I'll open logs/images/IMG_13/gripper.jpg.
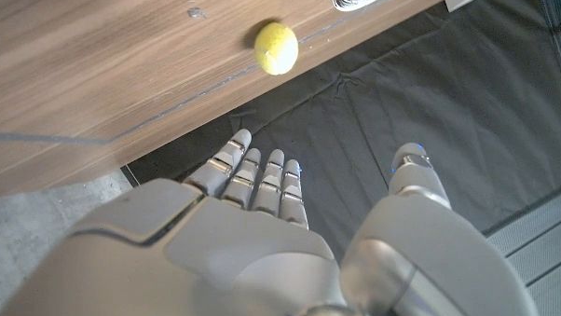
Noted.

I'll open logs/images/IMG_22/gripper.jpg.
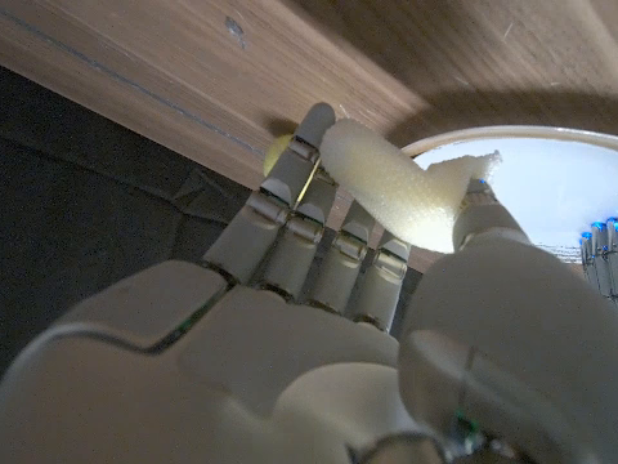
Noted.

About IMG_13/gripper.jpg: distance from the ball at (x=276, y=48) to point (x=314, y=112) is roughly 431 mm
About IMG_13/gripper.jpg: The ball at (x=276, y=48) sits 293 mm from the camera.
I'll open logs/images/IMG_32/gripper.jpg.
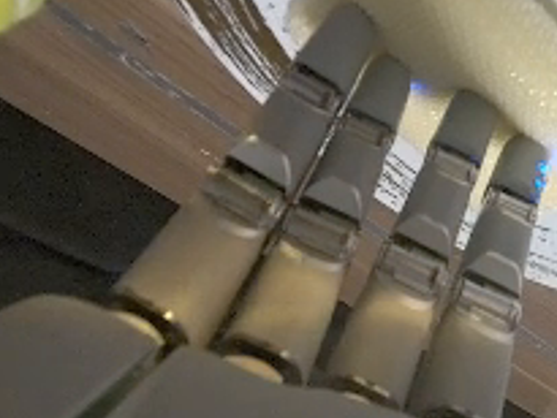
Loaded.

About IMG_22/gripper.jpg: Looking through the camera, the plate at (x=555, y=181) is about 186 mm away.
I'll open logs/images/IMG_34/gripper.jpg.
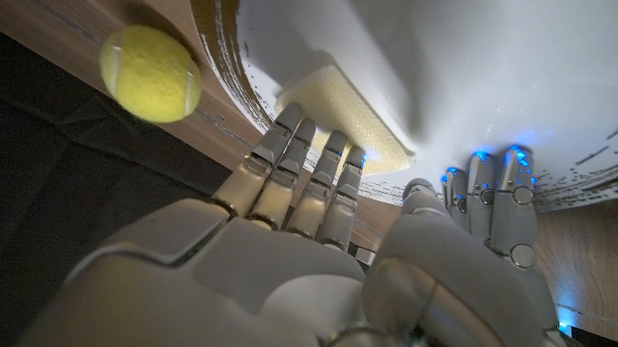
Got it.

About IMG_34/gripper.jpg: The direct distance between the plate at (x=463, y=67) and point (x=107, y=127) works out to 591 mm.
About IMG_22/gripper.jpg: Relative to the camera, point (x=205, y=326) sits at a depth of 63 mm.
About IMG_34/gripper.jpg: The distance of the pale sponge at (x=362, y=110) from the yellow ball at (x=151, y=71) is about 144 mm.
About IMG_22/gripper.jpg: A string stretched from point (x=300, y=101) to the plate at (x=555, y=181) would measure 205 mm.
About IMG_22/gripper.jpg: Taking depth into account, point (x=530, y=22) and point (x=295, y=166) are 116 mm apart.
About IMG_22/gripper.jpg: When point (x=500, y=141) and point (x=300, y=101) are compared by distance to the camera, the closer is point (x=500, y=141).
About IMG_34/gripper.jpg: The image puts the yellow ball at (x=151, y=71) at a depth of 145 mm.
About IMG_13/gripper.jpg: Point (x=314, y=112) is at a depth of 707 mm.
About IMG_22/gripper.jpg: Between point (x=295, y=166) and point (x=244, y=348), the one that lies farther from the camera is point (x=295, y=166).
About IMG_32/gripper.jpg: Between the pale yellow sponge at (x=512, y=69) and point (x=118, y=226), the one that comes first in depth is the pale yellow sponge at (x=512, y=69).
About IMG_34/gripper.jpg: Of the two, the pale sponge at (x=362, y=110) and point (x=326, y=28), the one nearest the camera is point (x=326, y=28).
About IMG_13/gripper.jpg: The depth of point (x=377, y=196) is 747 mm.
